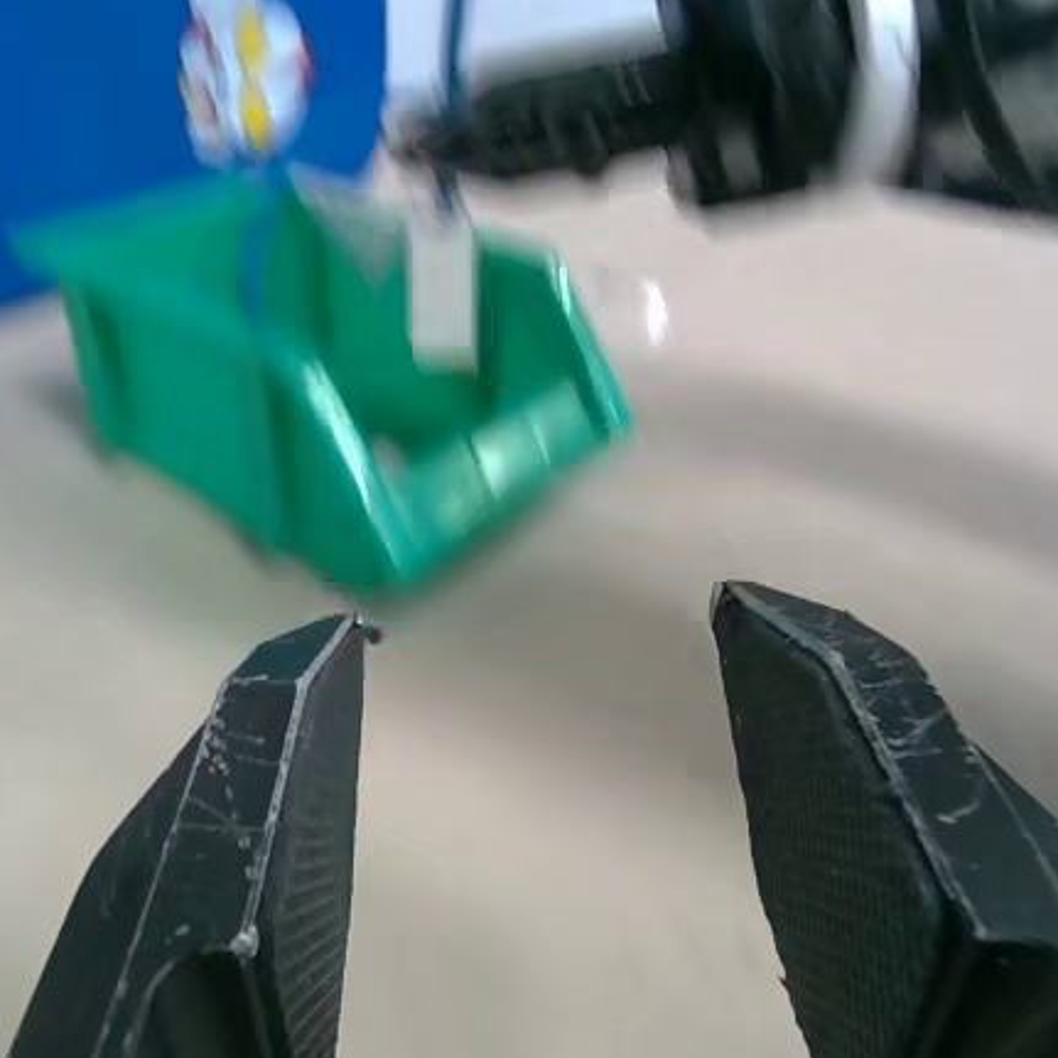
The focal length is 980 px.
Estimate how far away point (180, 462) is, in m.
0.308
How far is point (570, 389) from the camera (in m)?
0.302
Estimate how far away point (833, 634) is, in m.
0.080
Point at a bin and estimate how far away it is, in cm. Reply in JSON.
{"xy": [310, 447], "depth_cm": 24.8}
